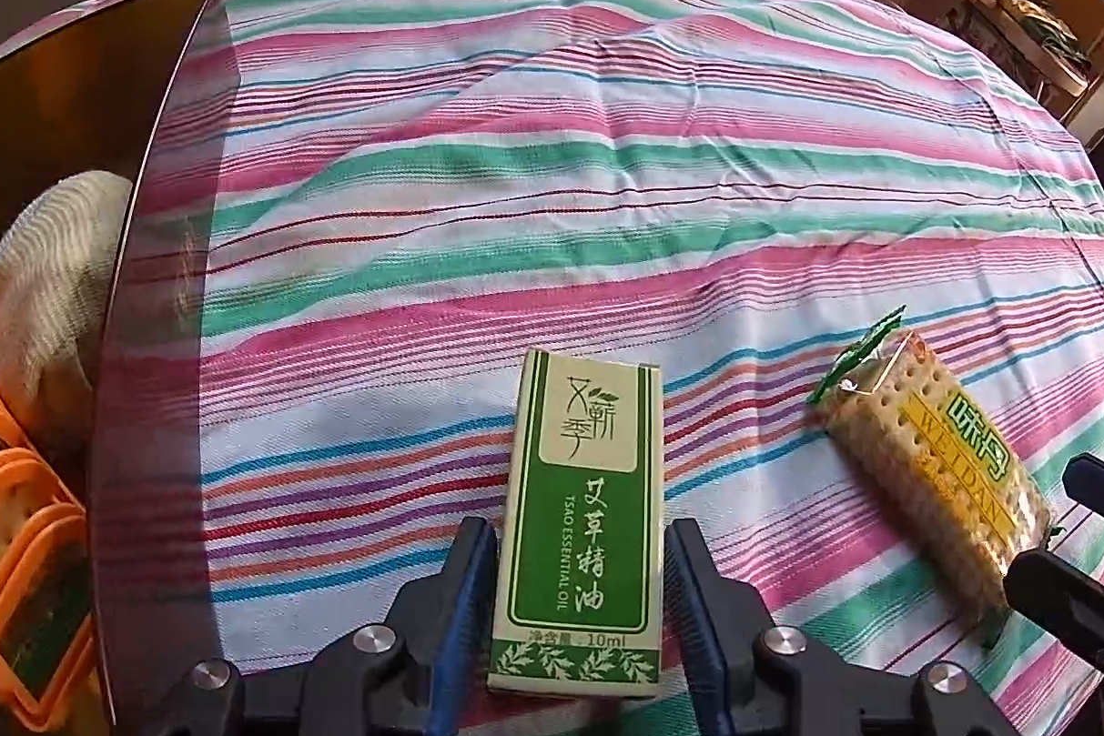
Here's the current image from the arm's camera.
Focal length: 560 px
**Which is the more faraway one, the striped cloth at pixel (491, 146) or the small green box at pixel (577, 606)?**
the striped cloth

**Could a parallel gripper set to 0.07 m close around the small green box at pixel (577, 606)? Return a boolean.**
true

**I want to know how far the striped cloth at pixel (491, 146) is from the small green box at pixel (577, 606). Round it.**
6 in

